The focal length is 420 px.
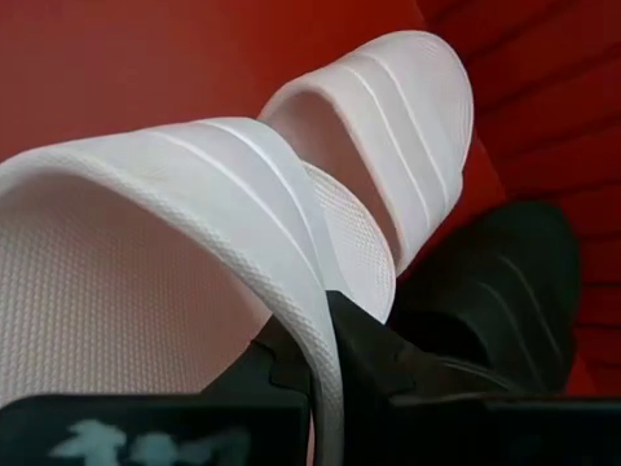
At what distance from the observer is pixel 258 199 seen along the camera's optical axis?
0.304 feet

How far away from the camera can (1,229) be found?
0.318 ft

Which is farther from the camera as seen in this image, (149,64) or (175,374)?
(149,64)

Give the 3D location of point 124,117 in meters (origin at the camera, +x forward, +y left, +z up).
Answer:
(0.167, 0.077, 0.048)

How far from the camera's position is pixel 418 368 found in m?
0.066

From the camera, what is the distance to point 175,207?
70mm

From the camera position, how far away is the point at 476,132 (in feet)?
0.904

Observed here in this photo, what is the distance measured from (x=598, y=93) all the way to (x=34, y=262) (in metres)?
0.252

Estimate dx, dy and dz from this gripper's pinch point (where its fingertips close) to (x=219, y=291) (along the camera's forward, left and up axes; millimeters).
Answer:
(12, 28, 2)

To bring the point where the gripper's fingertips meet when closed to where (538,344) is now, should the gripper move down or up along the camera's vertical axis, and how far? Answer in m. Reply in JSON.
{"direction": "down", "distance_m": 0.035}

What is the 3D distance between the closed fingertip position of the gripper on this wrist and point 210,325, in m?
0.035

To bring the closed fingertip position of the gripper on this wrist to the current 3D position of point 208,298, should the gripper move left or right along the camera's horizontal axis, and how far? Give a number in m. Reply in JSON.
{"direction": "left", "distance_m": 0.031}

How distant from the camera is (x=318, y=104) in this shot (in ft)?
0.512

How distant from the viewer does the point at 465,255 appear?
0.220 meters

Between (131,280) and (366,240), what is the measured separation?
0.079m

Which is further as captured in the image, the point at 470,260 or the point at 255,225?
the point at 470,260

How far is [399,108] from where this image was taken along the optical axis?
171 millimetres

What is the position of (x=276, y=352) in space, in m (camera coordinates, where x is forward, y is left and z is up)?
(0.069, 0.006, -0.020)

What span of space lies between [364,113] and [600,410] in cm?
13.5

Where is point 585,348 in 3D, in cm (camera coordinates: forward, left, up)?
(29.8, -18.6, -7.9)

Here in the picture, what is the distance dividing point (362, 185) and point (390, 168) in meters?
0.013

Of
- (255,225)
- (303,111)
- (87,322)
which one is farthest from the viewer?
(303,111)

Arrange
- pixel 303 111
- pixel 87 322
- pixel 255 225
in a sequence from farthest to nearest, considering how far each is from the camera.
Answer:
pixel 303 111, pixel 87 322, pixel 255 225

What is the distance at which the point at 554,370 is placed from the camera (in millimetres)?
217

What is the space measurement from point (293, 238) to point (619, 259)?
0.788 feet

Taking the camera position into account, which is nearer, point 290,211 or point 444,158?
point 290,211
